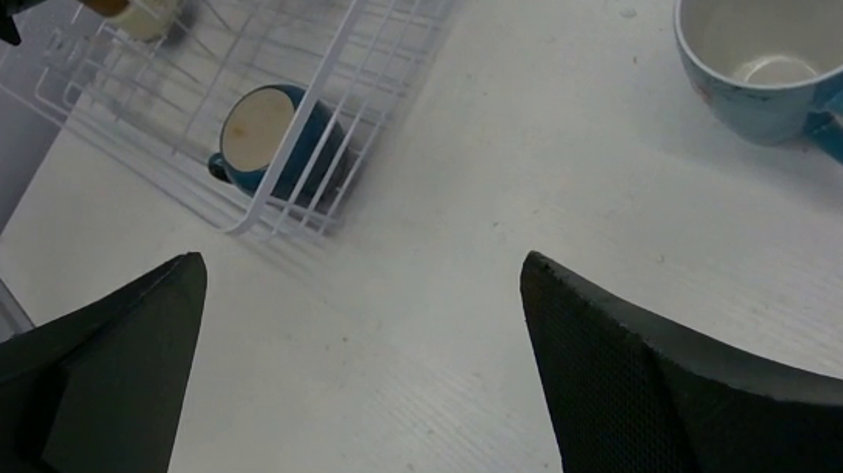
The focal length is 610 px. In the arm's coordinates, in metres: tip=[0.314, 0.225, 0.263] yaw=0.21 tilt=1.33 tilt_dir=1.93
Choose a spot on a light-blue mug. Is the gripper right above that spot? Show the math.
Light-blue mug: pixel (763, 5)
Spot straight below the gripper: (588, 362)
Error right in the image ≈ 0.119 m
Error up in the image ≈ 0.158 m
Image right, in the arm's axes = (cos(yaw), sin(yaw)) = (cos(0.21), sin(0.21)) = (0.978, 0.208)
Image up, in the arm's axes = (-sin(yaw), cos(yaw)) = (-0.208, 0.978)
Move = error right × image right + error up × image up = 0.119 × (0.978, 0.208) + 0.158 × (-0.208, 0.978) = (0.084, 0.179) m
Target = tip + move = (0.314, 0.225) + (0.084, 0.179) = (0.398, 0.404) m
Length of the move = √(0.084² + 0.179²) = 0.198 m
Lined up (within 0.02 m)? 0.198 ≥ 0.02, so no
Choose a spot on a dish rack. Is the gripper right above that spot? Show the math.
Dish rack: pixel (319, 20)
Spot straight below the gripper: (588, 362)
Error right in the image ≈ -0.186 m
Error up in the image ≈ 0.300 m
Image right, in the arm's axes = (cos(yaw), sin(yaw)) = (cos(0.21), sin(0.21)) = (0.978, 0.208)
Image up, in the arm's axes = (-sin(yaw), cos(yaw)) = (-0.208, 0.978)
Move = error right × image right + error up × image up = -0.186 × (0.978, 0.208) + 0.300 × (-0.208, 0.978) = (-0.244, 0.255) m
Target = tip + move = (0.314, 0.225) + (-0.244, 0.255) = (0.070, 0.480) m
Length of the move = √((-0.244)² + 0.255²) = 0.353 m
Lined up (within 0.02 m)? 0.353 ≥ 0.02, so no
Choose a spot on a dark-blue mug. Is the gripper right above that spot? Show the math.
Dark-blue mug: pixel (254, 129)
Spot straight below the gripper: (588, 362)
Error right in the image ≈ -0.179 m
Error up in the image ≈ 0.154 m
Image right, in the arm's axes = (cos(yaw), sin(yaw)) = (cos(0.21), sin(0.21)) = (0.978, 0.208)
Image up, in the arm's axes = (-sin(yaw), cos(yaw)) = (-0.208, 0.978)
Move = error right × image right + error up × image up = -0.179 × (0.978, 0.208) + 0.154 × (-0.208, 0.978) = (-0.207, 0.113) m
Target = tip + move = (0.314, 0.225) + (-0.207, 0.113) = (0.107, 0.338) m
Length of the move = √((-0.207)² + 0.113²) = 0.236 m
Lined up (within 0.02 m)? 0.236 ≥ 0.02, so no
